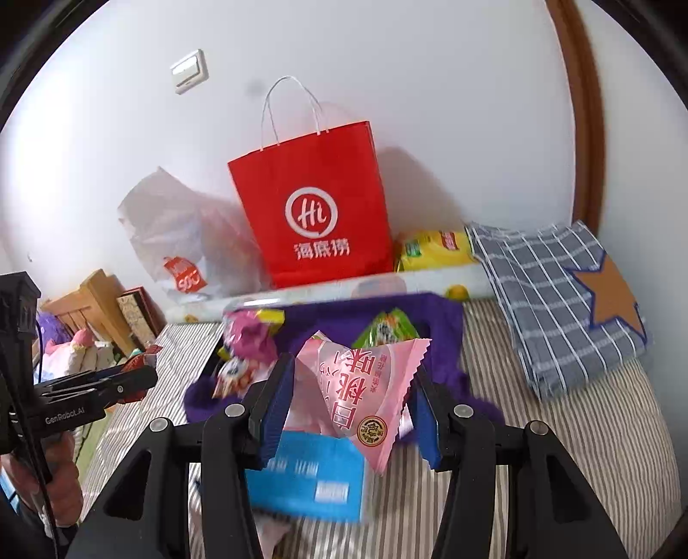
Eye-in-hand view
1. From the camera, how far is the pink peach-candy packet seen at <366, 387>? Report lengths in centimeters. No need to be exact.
11
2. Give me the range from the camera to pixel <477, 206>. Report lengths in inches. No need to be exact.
18
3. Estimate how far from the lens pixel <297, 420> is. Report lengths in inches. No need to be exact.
5
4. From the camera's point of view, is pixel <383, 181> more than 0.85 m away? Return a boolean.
False
